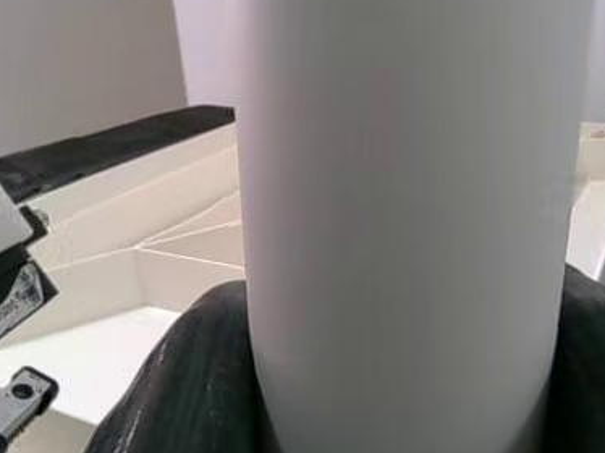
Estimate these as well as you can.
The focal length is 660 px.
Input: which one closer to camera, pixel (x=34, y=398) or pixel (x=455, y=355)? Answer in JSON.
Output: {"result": "pixel (x=455, y=355)"}
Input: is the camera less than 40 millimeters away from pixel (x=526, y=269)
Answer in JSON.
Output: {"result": false}
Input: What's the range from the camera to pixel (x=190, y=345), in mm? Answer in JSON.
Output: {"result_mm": 69}
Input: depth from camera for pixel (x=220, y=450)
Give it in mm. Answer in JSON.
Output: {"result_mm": 60}
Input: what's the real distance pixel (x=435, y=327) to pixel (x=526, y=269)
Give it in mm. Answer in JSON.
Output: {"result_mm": 10}
